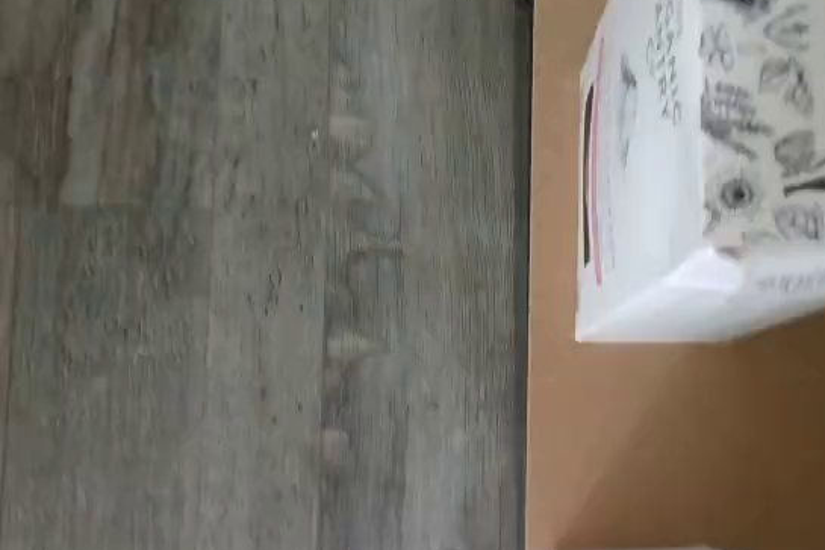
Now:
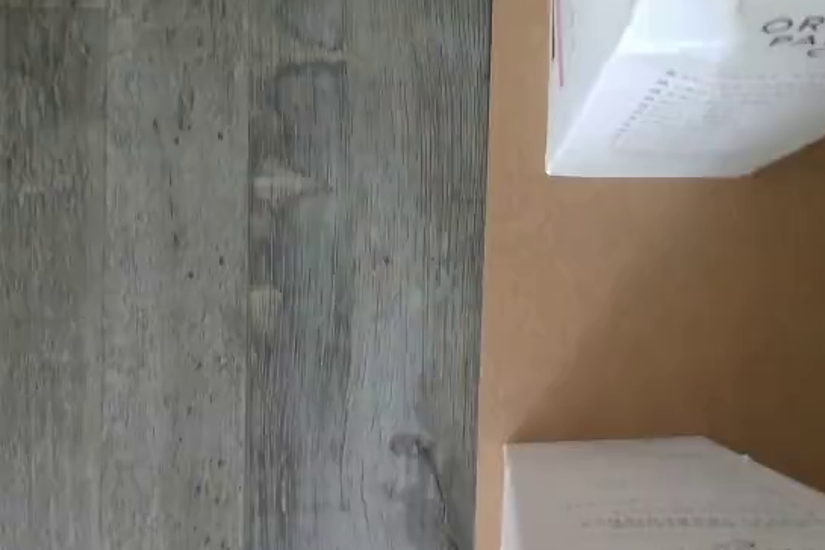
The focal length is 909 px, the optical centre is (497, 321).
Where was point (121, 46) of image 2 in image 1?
[223, 237]
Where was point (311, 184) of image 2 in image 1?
[373, 345]
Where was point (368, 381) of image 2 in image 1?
[419, 507]
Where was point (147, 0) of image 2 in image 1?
[245, 202]
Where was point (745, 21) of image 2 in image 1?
[749, 279]
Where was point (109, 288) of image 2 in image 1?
[206, 433]
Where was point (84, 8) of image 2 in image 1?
[193, 208]
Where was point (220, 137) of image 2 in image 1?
[301, 308]
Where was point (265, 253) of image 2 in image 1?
[335, 402]
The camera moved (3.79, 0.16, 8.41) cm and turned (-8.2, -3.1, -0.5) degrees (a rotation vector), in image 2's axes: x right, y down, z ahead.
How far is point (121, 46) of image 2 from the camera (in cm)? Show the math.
Match in image 1: (223, 237)
Lens distortion: small
Corrected for the turn = (223, 237) rotated by (8.2, 3.1, 0.5) degrees = (271, 103)
Shift in x = 271 - 121 = 150 px
Pixels from centre = 271 - 497 = -226 px
Depth = (focal length * move right - pixels from centre * move ahead) / shift = (909 * 3.79 - (-226) * 8.41) / 150 = (3445.11 - (-1900.66)) / 150 = 5345.77 / 150 = 35.6 cm
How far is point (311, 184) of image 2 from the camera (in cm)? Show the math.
Match in image 1: (373, 345)
Lens distortion: small
Corrected for the turn = (373, 345) rotated by (8.2, 3.1, 0.5) degrees = (423, 214)
Shift in x = 423 - 311 = 112 px
Pixels from centre = 423 - 497 = -74 px
Depth = (focal length * move right - pixels from centre * move ahead) / shift = (909 * 3.79 - (-74) * 8.41) / 112 = (3445.11 - (-622.34)) / 112 = 4067.45 / 112 = 36.3 cm
